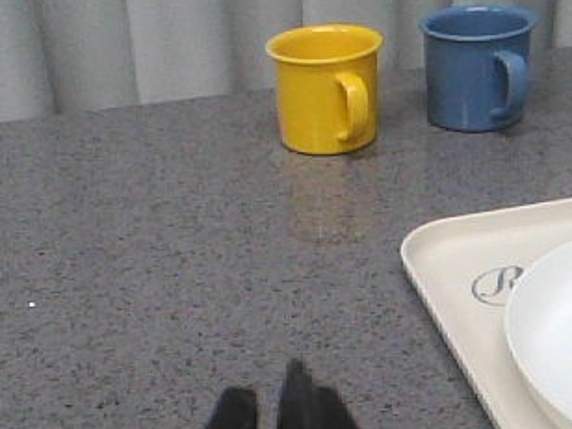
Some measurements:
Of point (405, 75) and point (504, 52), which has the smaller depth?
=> point (504, 52)
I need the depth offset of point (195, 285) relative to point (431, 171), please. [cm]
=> -10.2
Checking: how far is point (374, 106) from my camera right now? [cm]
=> 59.8
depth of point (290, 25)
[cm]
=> 73.3
